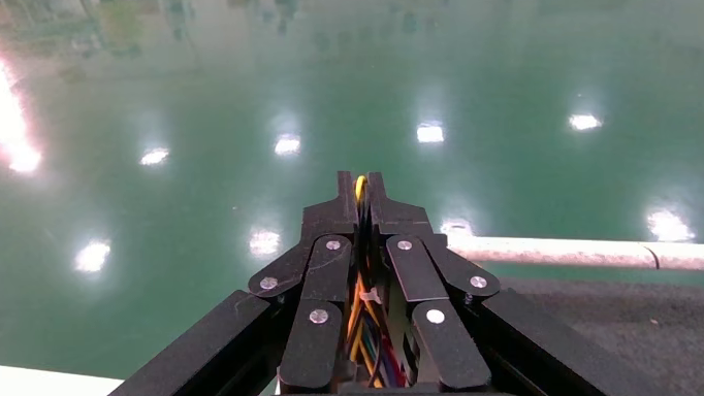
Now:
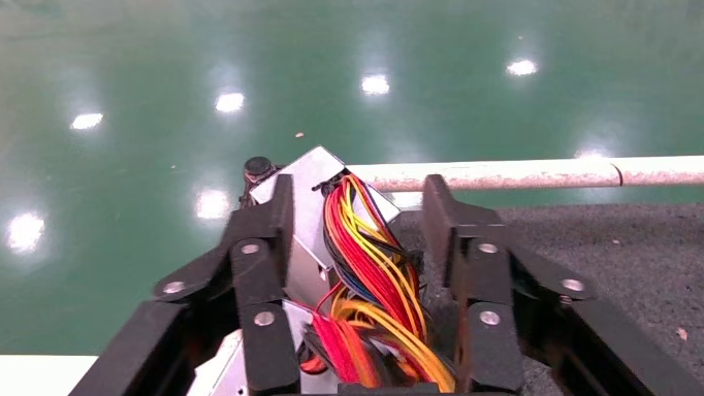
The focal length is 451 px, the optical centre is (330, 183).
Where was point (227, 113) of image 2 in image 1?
[285, 159]
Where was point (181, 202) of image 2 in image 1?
[237, 242]
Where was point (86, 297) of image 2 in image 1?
[147, 326]
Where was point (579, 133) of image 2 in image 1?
[642, 197]
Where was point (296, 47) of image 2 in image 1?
[354, 98]
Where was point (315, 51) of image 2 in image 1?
[372, 101]
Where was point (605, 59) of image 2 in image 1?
[671, 118]
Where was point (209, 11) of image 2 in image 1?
[274, 61]
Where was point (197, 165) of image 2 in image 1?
[255, 207]
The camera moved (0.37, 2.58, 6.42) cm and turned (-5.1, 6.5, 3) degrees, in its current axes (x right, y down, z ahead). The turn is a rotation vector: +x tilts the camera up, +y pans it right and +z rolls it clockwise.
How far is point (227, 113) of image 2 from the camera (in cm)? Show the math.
In image 1: (285, 159)
Lens distortion: small
Corrected for the turn = (285, 159) rotated by (5.1, -6.5, -3) degrees = (230, 121)
Shift in y = 121 - 113 = 8 px, too small to triangulate
Depth by eye ≈ 203.0 cm
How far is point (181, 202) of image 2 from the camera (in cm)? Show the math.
In image 1: (237, 242)
Lens distortion: small
Corrected for the turn = (237, 242) rotated by (5.1, -6.5, -3) degrees = (185, 209)
Shift in y = 209 - 202 = 7 px, too small to triangulate
Depth by eye ≈ 162.9 cm
